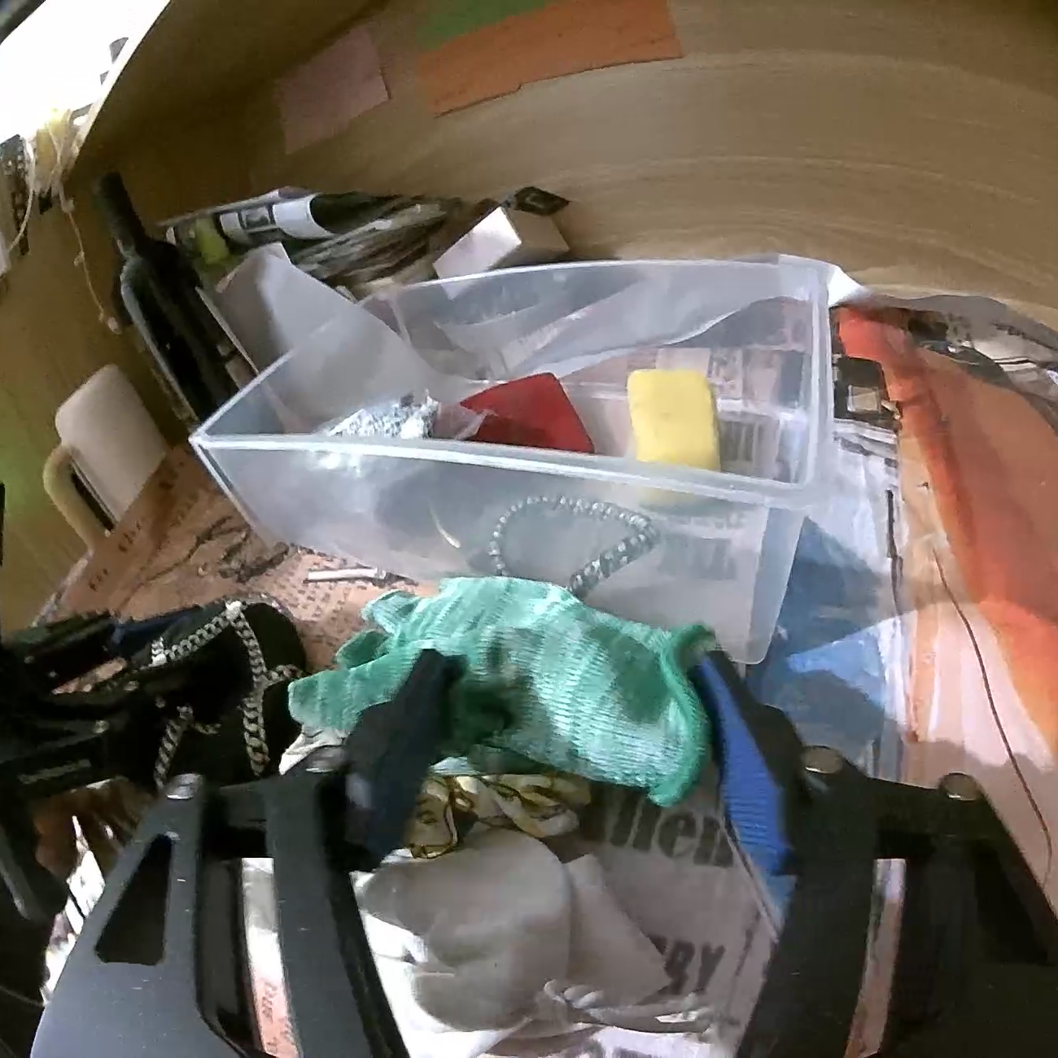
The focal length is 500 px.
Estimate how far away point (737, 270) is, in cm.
19.6
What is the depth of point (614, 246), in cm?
33.4
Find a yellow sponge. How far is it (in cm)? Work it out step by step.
Pixel: (672, 405)
Edge pixels: (631, 419), (716, 419)
Apparent size = 716 − 631 = 85 px
Actual size ≈ 3.4 cm
Depth = focal length × actual size ÷ apparent size = 500 × 3.4 ÷ 85 = 20.0 cm
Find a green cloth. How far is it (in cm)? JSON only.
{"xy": [568, 684], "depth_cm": 10.7}
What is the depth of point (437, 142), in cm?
30.4
